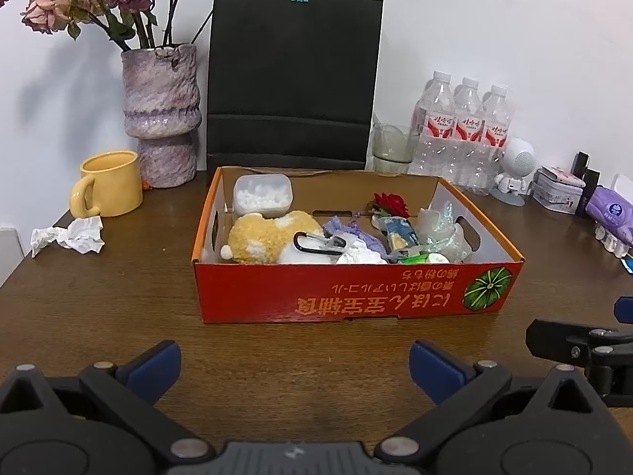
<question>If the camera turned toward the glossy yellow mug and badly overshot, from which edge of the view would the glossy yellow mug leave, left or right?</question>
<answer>right</answer>
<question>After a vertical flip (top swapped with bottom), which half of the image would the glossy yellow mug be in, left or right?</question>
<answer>left</answer>
